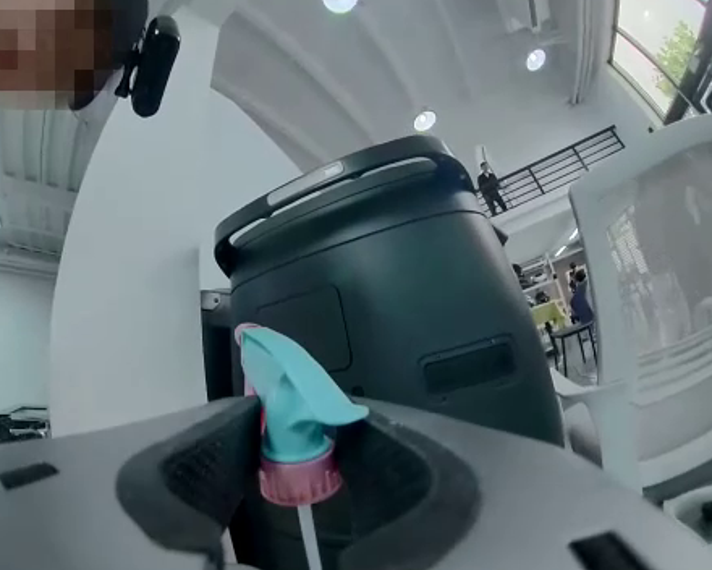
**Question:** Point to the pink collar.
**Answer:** (301, 481)

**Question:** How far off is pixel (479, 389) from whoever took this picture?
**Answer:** The depth is 0.289 m.

